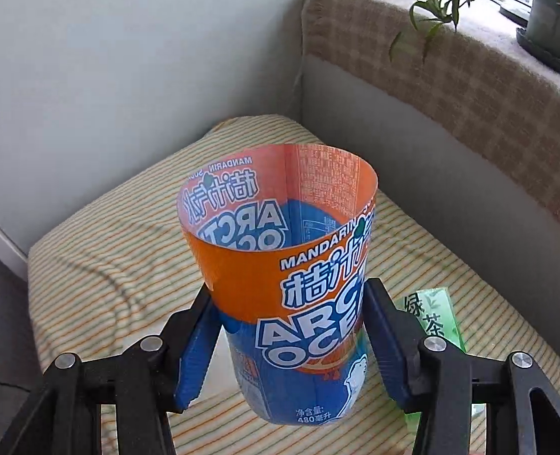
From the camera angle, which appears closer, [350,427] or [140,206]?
[350,427]

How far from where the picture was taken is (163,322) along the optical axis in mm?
272

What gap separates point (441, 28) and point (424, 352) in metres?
0.36

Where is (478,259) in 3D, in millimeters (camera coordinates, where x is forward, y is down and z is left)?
(380, 51, -285)

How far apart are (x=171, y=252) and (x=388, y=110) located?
0.35 meters

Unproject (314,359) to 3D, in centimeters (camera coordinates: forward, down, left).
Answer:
(8.8, 4.1, -1.0)

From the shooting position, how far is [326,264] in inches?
2.85

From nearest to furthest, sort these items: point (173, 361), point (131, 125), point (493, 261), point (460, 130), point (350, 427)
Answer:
point (173, 361)
point (350, 427)
point (460, 130)
point (493, 261)
point (131, 125)

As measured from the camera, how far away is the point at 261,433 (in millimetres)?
213

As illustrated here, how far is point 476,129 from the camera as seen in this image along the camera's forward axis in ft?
1.00

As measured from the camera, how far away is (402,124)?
0.40 metres

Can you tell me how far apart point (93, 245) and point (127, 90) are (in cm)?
22.2

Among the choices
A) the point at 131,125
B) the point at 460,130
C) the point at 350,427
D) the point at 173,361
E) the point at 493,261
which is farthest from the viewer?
the point at 131,125

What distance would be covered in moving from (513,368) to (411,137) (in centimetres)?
39.8

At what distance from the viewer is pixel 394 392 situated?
0.224 feet

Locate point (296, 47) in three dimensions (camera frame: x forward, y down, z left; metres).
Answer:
(0.483, -0.319, -0.026)

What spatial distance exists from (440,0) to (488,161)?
200 mm

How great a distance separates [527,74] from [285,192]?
310 mm

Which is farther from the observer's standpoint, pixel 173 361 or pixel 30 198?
pixel 30 198

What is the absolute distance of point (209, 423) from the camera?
0.22 m

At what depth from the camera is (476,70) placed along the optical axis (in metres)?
0.26

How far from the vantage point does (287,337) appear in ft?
0.27

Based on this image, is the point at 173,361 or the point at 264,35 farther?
the point at 264,35
